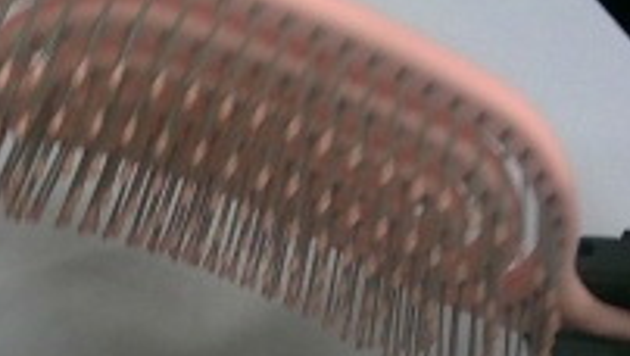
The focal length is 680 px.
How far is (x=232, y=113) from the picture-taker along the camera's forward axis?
109mm

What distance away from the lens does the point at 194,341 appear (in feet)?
0.59

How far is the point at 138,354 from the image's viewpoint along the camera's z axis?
169mm

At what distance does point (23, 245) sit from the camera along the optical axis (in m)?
0.17

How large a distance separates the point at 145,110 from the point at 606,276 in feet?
0.30

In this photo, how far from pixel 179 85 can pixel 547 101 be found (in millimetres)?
273

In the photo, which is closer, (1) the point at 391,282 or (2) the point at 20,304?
(1) the point at 391,282

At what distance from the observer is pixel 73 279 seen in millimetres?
170

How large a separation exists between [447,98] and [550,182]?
22 mm

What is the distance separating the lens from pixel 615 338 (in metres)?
0.13

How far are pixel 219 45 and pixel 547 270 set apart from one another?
69mm

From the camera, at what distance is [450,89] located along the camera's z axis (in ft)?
0.35

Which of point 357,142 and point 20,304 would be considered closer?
point 357,142

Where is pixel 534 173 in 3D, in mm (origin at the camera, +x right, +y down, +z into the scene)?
(35, -1, 111)

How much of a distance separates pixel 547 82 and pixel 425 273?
0.832 ft

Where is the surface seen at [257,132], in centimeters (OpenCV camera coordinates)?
(-1.0, -0.8, 11.2)

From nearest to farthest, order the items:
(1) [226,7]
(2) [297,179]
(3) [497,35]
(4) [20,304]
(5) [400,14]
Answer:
(1) [226,7]
(2) [297,179]
(4) [20,304]
(5) [400,14]
(3) [497,35]

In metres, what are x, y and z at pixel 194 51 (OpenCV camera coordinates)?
(-0.018, -0.019, 0.102)

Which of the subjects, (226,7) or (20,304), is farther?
(20,304)

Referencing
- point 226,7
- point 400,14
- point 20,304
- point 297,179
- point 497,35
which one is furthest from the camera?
point 497,35

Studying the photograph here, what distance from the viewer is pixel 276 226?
12.5 cm

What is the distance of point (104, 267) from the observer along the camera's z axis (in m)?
0.18
